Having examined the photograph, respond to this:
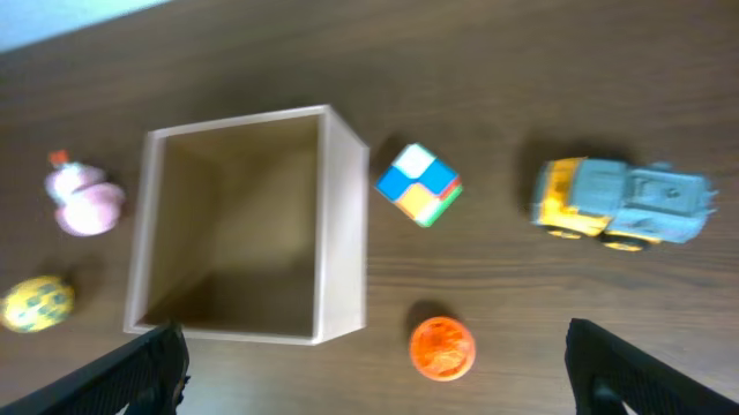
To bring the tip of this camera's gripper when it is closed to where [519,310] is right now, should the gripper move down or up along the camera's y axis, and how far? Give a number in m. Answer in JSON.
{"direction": "down", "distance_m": 0.056}

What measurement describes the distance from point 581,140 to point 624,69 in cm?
7.5

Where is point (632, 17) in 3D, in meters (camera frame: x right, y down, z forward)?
(0.245, -0.174, 0.342)

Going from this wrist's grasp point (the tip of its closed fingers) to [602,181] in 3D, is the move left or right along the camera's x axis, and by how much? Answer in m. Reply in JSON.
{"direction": "right", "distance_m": 0.166}

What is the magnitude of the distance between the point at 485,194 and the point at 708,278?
180 millimetres

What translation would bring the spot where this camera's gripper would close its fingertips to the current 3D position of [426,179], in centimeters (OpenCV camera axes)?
(5.2, -5.8, 22.6)

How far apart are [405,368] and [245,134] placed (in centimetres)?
26.7

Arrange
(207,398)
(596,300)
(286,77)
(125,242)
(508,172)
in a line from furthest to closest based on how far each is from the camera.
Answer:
1. (125,242)
2. (286,77)
3. (207,398)
4. (508,172)
5. (596,300)

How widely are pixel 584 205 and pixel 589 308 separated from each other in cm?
10.1

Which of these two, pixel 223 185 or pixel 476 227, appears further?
pixel 223 185

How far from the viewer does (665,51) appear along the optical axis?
1.076 ft

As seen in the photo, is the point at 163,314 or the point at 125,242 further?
the point at 125,242

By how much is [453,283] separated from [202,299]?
27.0 centimetres

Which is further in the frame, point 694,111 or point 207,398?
point 207,398

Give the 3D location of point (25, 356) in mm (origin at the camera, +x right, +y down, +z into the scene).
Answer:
(-459, 203, 501)

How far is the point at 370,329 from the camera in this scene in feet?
1.192

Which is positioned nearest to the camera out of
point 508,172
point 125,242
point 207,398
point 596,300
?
point 596,300

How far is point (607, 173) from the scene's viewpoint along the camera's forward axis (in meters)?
0.261

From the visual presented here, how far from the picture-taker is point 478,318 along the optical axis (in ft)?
1.097

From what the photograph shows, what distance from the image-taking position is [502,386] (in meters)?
0.318

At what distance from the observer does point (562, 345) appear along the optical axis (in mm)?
310

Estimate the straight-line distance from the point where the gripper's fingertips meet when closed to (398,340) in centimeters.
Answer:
27.5

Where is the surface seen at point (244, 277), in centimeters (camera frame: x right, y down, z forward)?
(-13.5, 7.8, 41.4)

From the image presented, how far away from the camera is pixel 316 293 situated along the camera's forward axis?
0.277 m

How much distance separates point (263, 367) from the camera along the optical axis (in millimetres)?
391

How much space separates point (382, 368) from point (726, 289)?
0.283 meters

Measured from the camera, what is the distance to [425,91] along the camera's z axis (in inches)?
15.43
